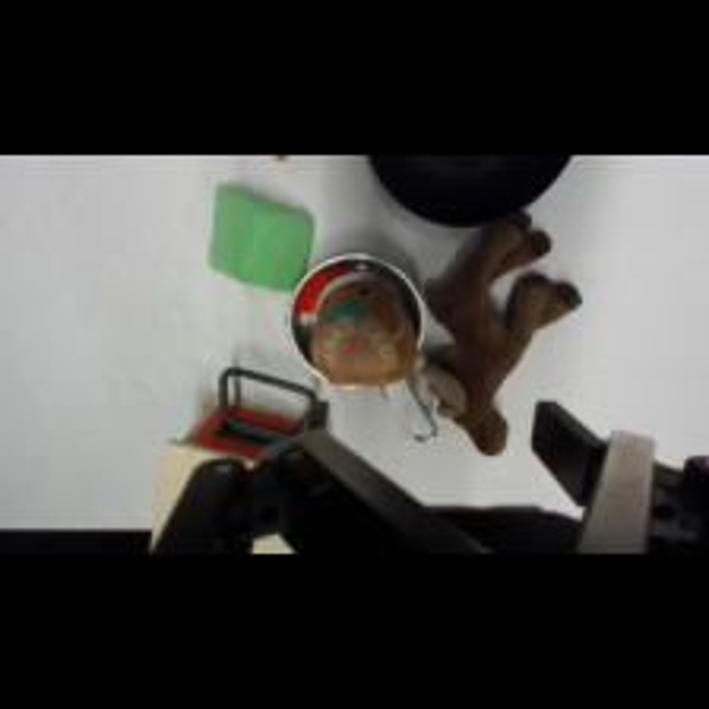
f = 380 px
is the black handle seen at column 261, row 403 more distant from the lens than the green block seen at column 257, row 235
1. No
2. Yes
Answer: 2.
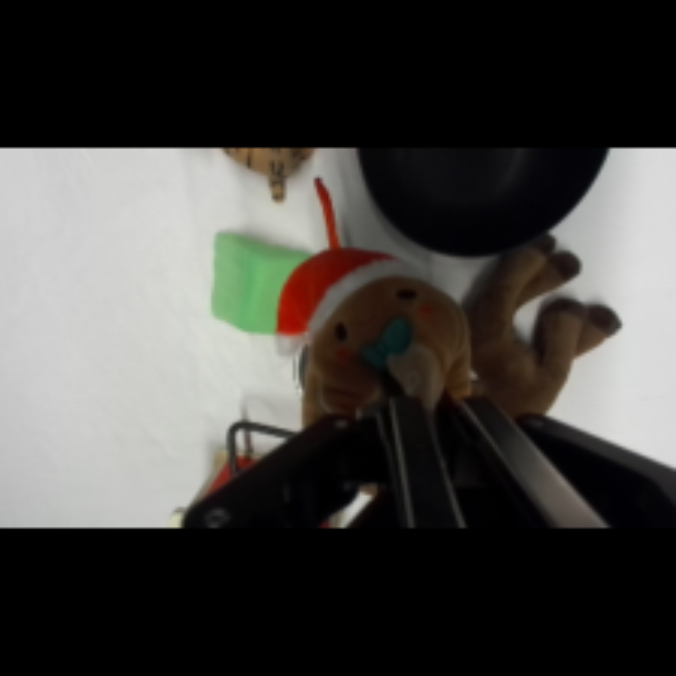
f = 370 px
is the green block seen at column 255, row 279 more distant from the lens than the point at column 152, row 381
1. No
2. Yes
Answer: 1.
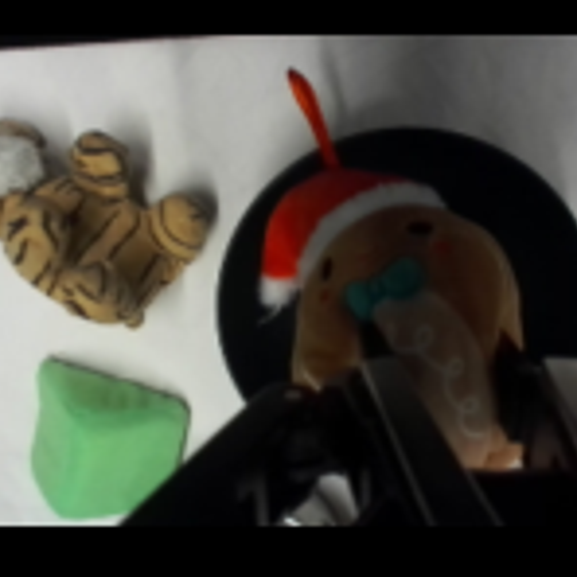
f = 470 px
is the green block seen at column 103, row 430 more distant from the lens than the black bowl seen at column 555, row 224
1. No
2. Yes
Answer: 2.
